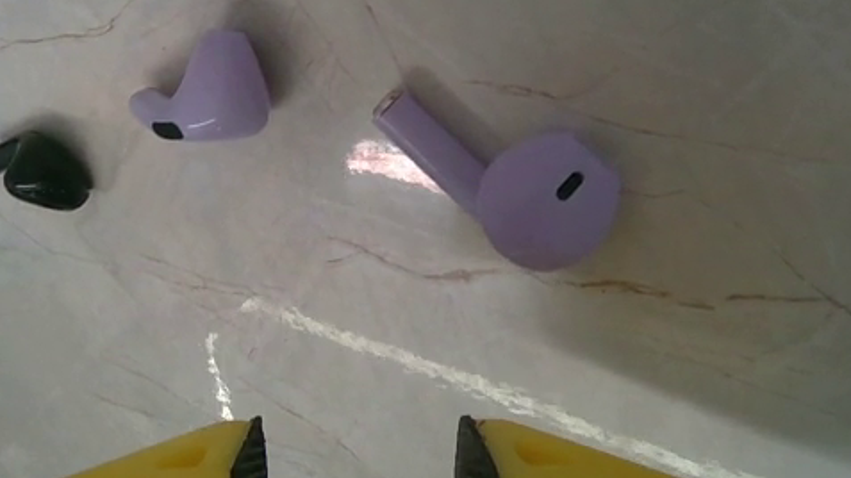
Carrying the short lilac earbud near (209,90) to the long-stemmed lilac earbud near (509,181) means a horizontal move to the right in the frame.
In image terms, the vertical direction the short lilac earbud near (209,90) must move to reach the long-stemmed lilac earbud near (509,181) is down.
